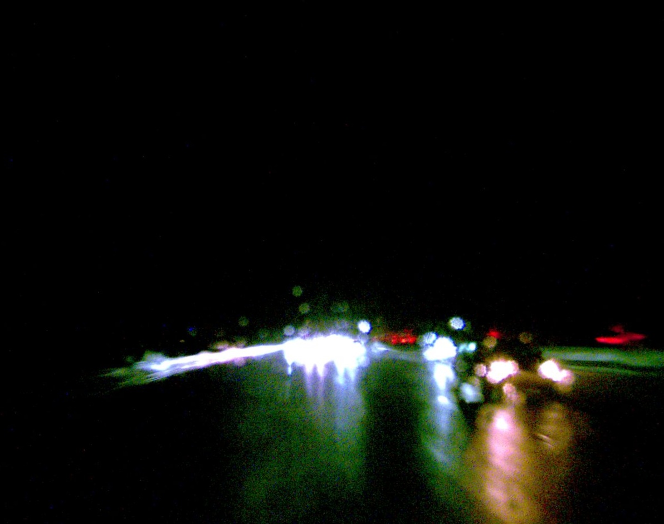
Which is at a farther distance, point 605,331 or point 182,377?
point 605,331

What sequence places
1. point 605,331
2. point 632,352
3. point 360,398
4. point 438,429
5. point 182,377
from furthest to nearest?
point 605,331
point 182,377
point 632,352
point 360,398
point 438,429

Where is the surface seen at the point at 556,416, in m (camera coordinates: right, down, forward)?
(4.49, 3.10, 10.35)

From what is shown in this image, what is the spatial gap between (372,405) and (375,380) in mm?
6927

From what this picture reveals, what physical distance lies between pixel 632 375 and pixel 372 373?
977 centimetres

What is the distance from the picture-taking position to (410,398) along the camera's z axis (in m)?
13.6

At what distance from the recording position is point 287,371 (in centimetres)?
2597

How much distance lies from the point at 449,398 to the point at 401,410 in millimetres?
2671

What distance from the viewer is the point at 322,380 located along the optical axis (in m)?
19.8

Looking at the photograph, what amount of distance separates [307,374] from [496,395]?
1110 cm

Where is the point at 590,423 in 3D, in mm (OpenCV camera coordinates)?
(4727, 2958, 9541)

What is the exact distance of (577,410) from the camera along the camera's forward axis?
11.0 m

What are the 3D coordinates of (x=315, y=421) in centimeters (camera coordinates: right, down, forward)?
(-32, 326, 1017)

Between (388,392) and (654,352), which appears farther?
(654,352)

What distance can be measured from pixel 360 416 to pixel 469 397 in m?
4.38

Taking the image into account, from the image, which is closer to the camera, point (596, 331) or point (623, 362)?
point (623, 362)

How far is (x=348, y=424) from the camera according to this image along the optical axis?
9.62m

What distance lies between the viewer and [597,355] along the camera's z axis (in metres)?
21.9

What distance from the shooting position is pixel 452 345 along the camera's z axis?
16.4m

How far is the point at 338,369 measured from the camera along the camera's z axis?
26614 millimetres

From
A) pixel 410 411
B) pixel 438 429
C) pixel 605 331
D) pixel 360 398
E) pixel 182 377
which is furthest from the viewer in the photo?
pixel 605 331

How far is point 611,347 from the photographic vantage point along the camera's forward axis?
22.6 m

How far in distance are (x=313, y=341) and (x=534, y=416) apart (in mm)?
55209
